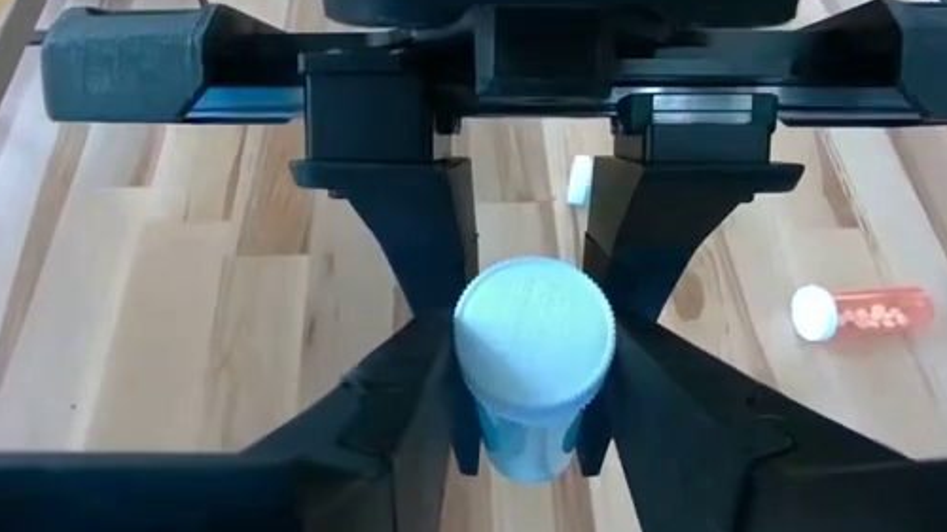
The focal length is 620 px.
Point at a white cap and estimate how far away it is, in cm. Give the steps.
Position in the image: (531, 368)
Edge pixels: (535, 258), (535, 417)
Apparent span = 417 - 258 = 159 px
True span ~ 2.5 cm
Distance from the camera = focal length * true span / apparent span = 620 * 2.5 / 159 = 9.7 cm
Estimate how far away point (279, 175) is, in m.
0.345
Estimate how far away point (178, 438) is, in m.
0.272
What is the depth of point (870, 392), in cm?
30.1
